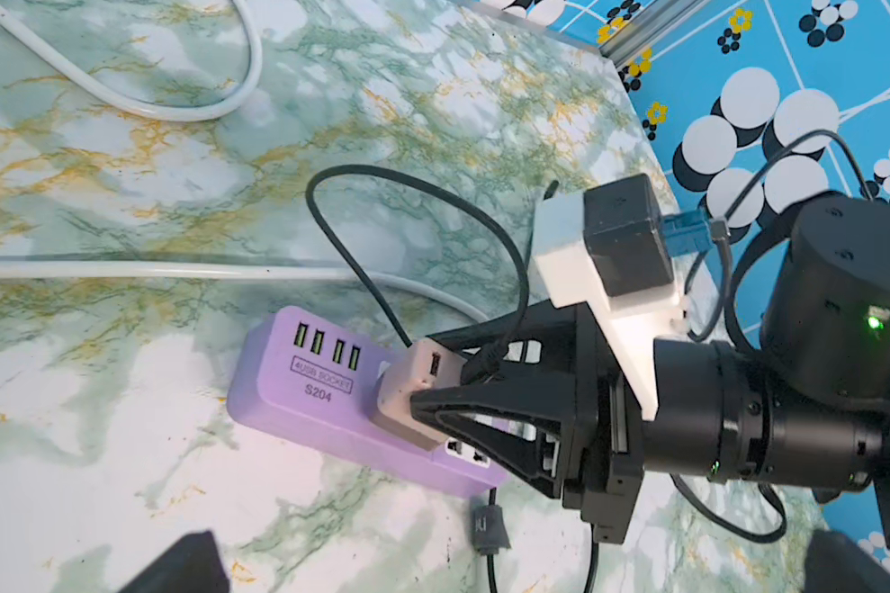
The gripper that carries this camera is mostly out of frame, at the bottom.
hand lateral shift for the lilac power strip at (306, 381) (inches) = 3.7 left
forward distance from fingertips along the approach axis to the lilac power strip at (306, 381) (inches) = 6.7
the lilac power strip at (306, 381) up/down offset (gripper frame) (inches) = 4.3 down
